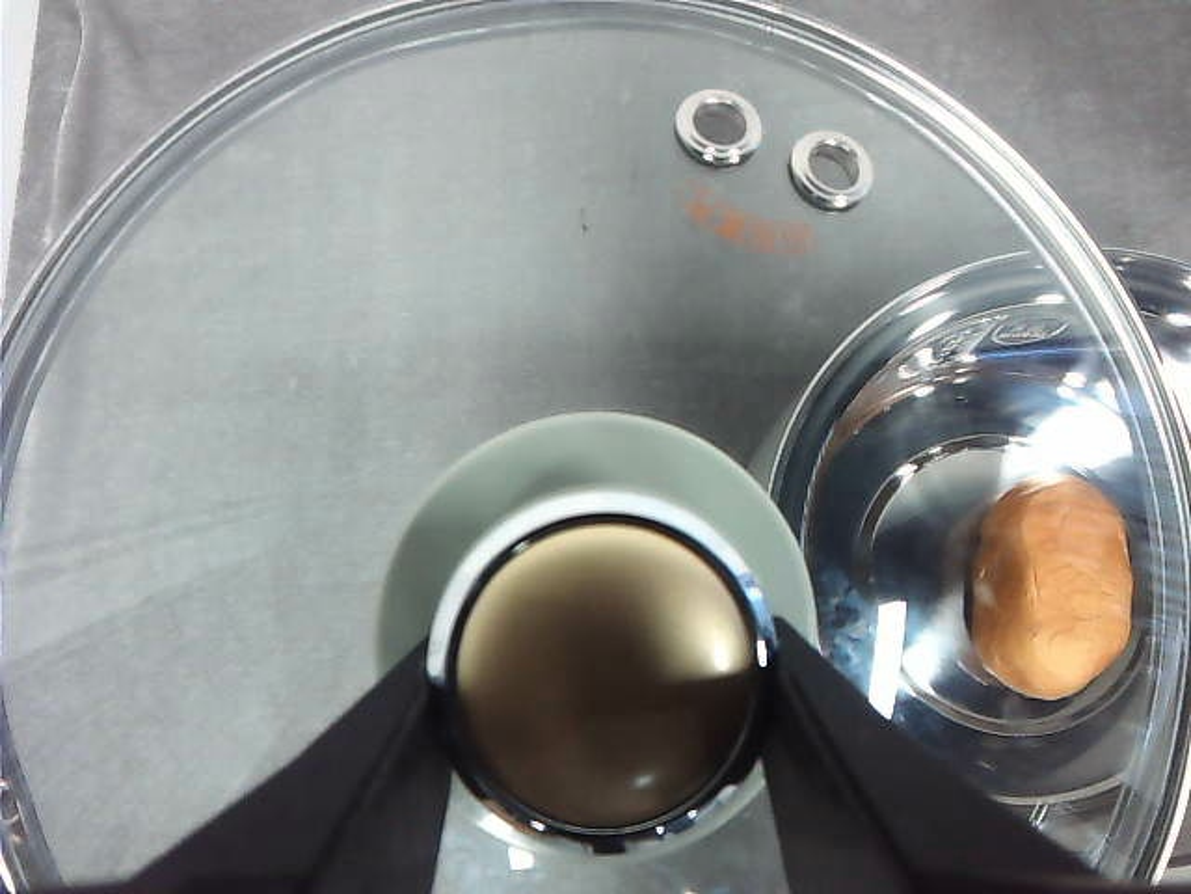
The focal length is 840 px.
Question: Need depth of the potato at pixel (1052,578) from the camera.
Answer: Around 33.3 centimetres.

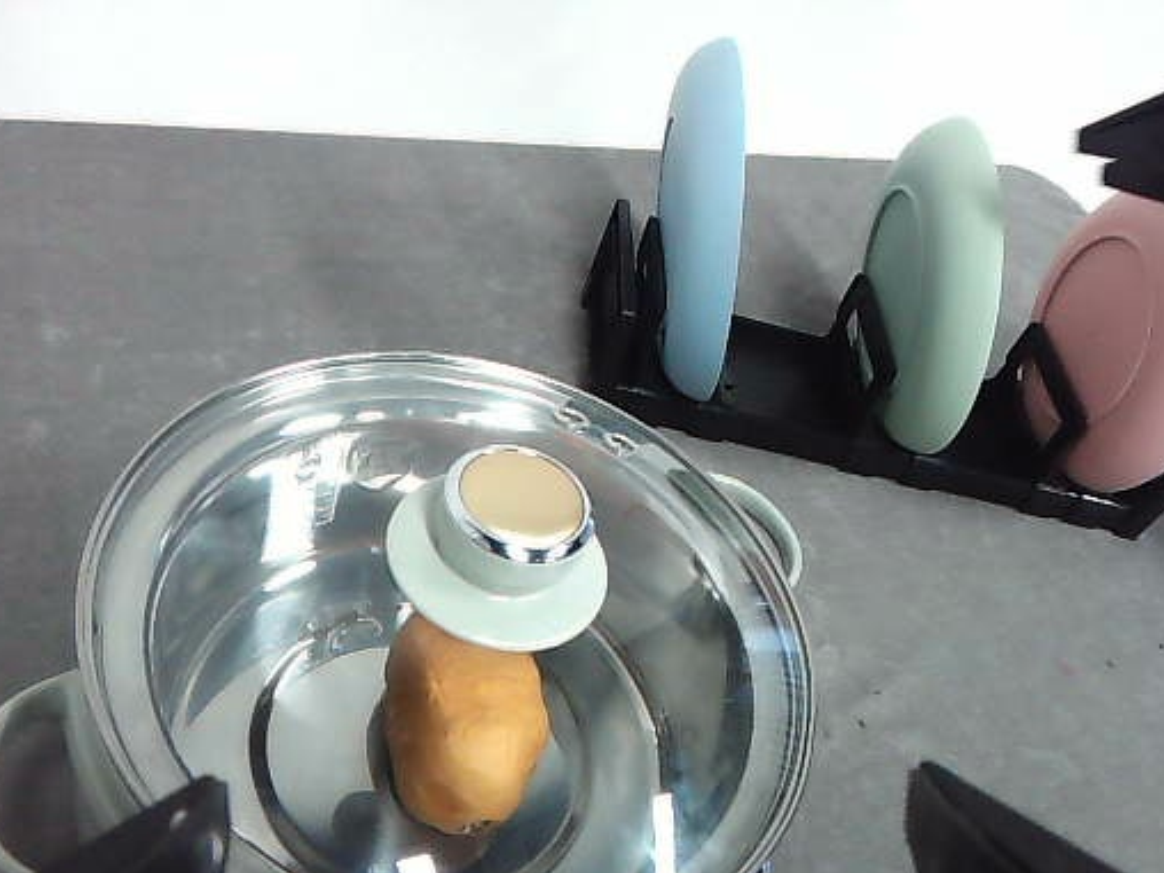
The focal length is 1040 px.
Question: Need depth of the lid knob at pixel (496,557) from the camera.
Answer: Around 29.8 centimetres.

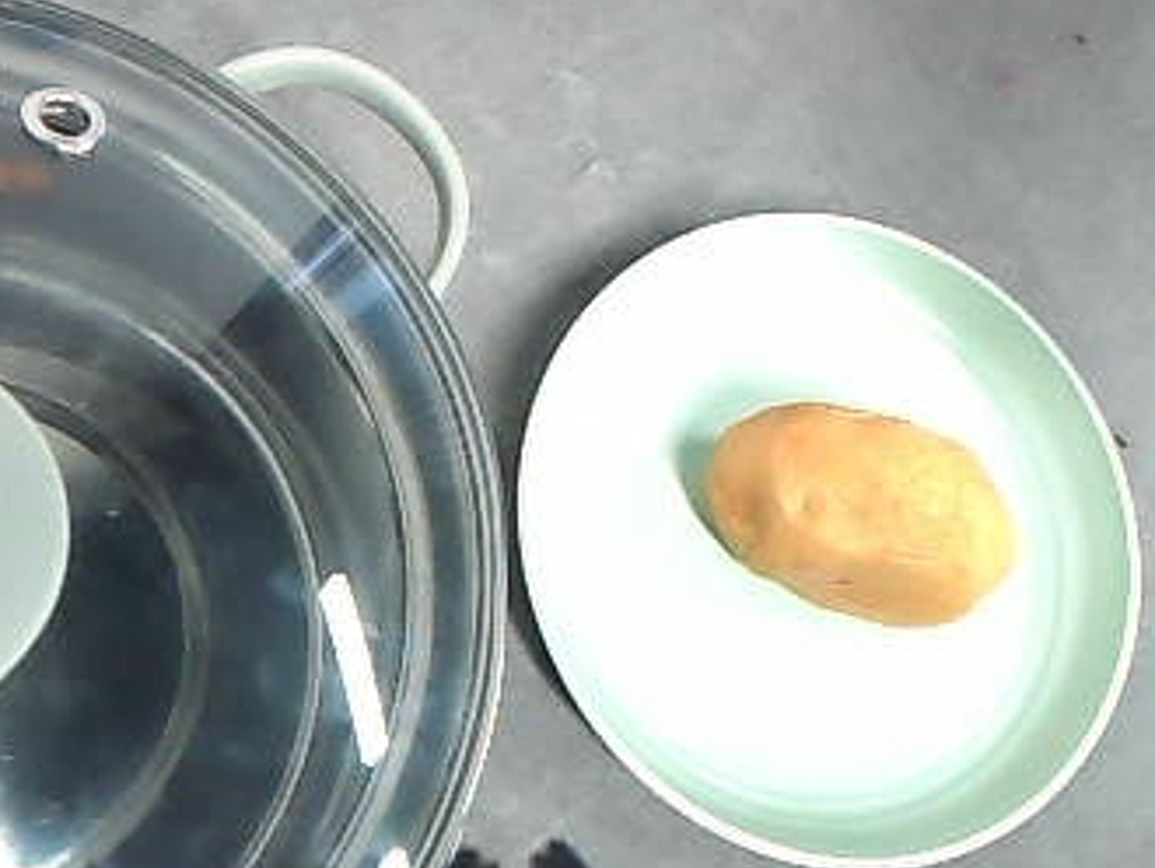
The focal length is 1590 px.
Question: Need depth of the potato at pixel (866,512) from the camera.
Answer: Around 45.6 centimetres.

